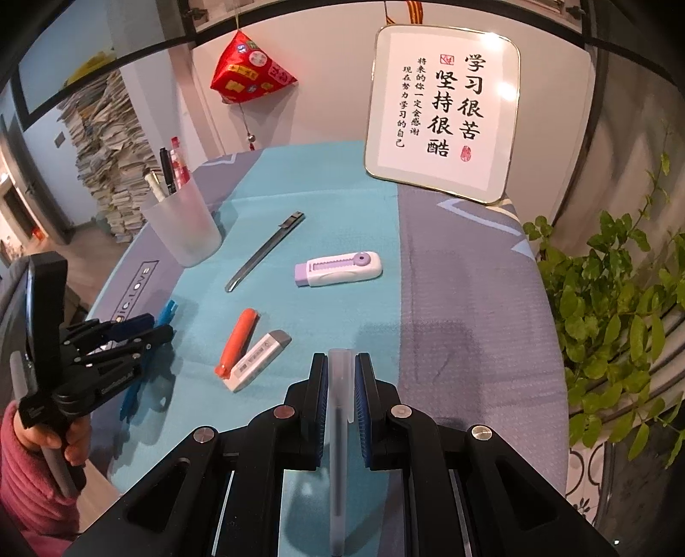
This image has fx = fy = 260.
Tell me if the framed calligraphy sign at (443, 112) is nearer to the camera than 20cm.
no
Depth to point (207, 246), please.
~28.1cm
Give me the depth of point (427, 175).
~30.2cm
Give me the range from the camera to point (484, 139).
~24.5cm
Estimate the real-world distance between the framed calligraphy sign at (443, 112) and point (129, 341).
~41.5cm
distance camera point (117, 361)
~13.9cm
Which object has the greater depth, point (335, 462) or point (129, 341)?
point (129, 341)
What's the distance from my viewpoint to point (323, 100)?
~53.1cm
